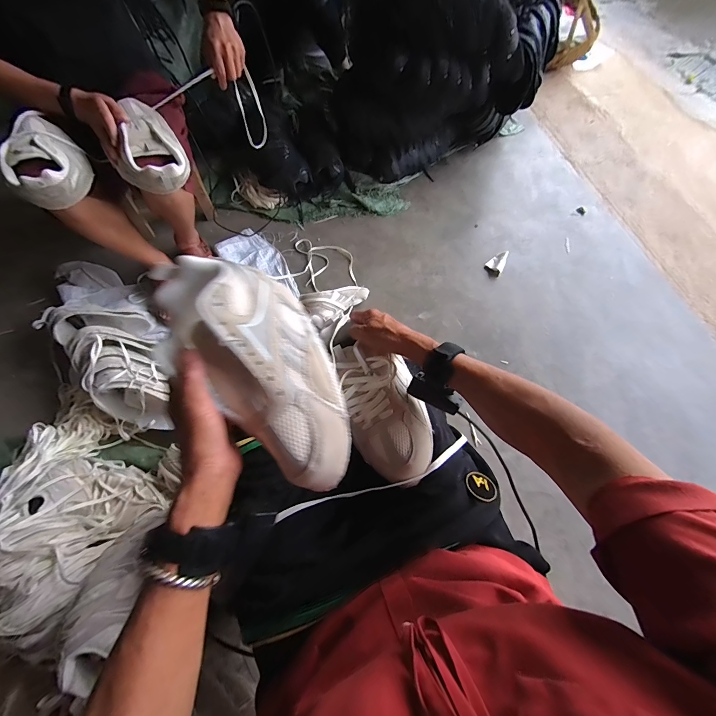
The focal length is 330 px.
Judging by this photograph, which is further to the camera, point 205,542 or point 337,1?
point 337,1

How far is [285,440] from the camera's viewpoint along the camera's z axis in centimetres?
27.9

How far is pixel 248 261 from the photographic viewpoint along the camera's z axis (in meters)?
1.30

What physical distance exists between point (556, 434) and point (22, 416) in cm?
167.5

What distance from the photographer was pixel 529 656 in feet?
0.71

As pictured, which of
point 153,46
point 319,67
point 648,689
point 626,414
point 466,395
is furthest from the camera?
point 319,67

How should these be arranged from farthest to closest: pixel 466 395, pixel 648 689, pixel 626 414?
1. pixel 626 414
2. pixel 466 395
3. pixel 648 689

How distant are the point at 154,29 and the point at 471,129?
5.056ft

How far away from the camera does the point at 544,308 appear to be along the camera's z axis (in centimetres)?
127.9

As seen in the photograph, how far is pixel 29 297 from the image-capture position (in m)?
1.40

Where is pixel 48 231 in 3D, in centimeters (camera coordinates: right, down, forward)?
(-136.5, -55.8, 143.7)

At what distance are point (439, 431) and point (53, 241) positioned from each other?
6.161ft

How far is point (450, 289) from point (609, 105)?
169.8 cm

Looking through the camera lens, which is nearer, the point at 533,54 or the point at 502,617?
the point at 502,617

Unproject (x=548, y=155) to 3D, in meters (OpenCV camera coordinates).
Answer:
(0.958, -1.015, 1.637)

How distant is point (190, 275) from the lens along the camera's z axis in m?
0.32

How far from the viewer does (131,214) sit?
4.122 feet

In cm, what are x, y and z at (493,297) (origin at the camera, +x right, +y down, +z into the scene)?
(53.1, -23.5, 127.5)

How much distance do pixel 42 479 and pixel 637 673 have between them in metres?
1.09

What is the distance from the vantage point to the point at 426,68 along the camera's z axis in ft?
3.47

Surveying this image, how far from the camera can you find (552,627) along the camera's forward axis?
0.23m

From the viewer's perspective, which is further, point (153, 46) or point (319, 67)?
point (319, 67)

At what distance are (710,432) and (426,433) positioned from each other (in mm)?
1194
